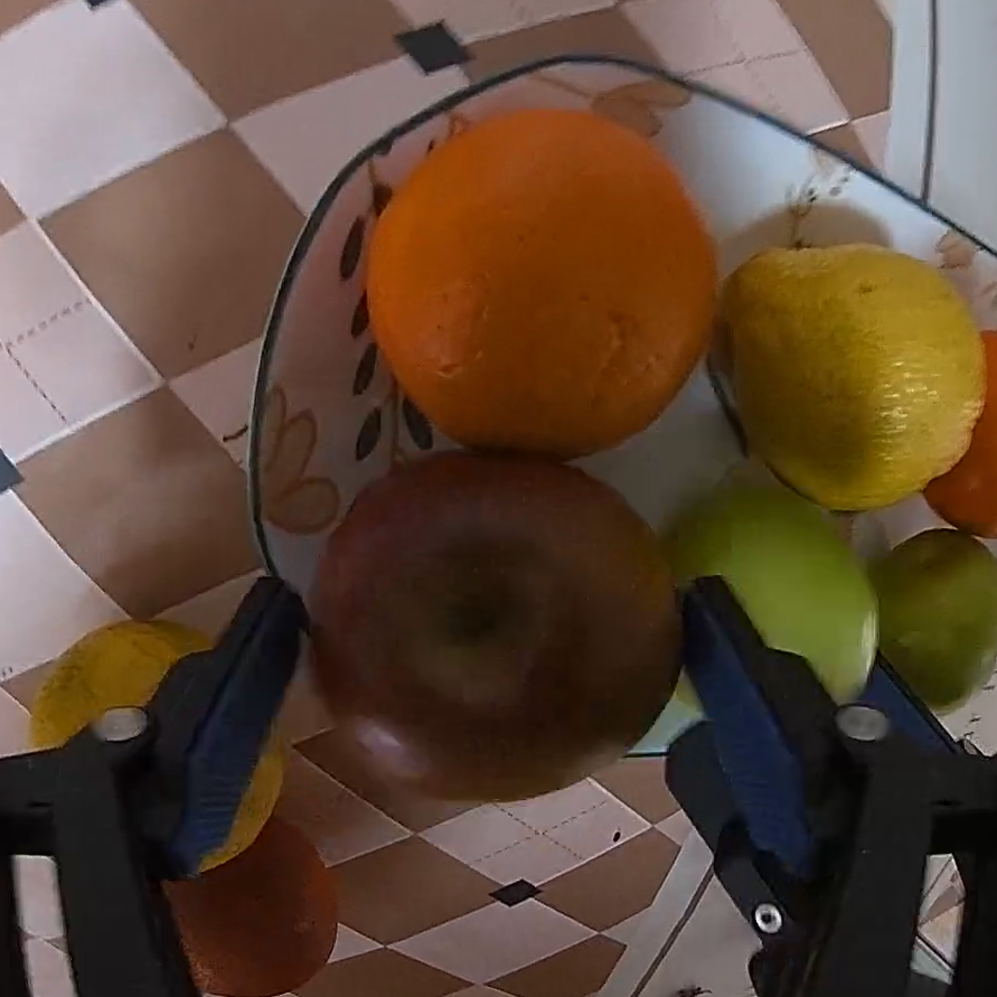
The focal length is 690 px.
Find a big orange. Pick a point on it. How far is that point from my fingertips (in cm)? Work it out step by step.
Where the fingertips would meet: at (485, 582), depth ≈ 13.1 cm
Big orange: at (539, 262), depth ≈ 9.9 cm
Ahead = object depth - fingertip depth = 9.9 - 13.1 = -3.2 cm
Right of the fingertips ≈ 0.8 cm
Down from the fingertips ≈ -5.5 cm
Straight-line distance = √(ahead² + right² + down²) = √((-3.2)² + 0.8² + (-5.5)²) = 6.4 cm
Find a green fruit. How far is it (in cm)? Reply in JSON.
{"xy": [943, 591], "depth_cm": 15.6}
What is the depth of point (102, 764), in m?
0.061
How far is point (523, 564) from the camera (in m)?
0.093
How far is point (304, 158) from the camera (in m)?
0.144
